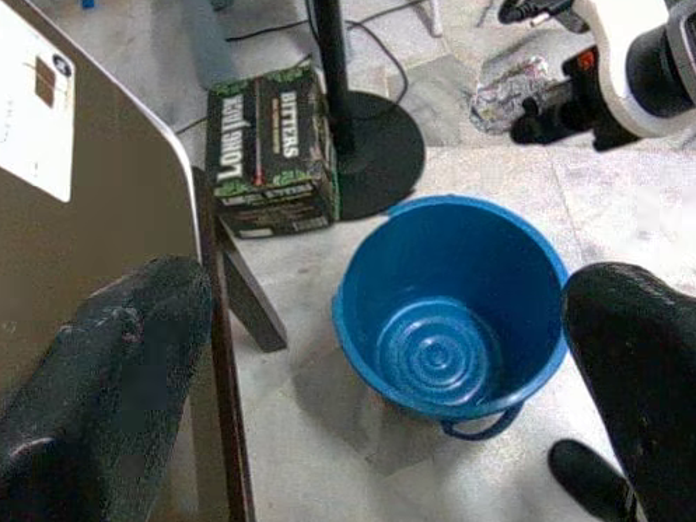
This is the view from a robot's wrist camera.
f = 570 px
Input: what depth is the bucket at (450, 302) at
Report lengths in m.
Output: 0.867 m
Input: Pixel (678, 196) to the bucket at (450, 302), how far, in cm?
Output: 43.4 cm
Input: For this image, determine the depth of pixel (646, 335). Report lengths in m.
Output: 0.078 m
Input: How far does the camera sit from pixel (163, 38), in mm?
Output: 1172 mm
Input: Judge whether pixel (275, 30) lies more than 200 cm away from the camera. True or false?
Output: False
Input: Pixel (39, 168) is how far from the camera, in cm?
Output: 23.9 cm
